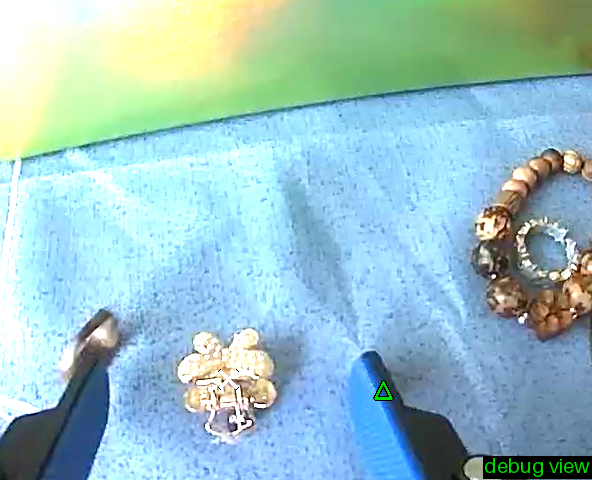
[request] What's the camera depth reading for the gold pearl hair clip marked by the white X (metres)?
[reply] It's roughly 0.117 meters from the lens.
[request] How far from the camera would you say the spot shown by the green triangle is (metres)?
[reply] The camera is 0.102 meters from the spot shown by the green triangle.
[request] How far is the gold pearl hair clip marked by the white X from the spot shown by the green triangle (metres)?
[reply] Estimated: 0.036 meters.
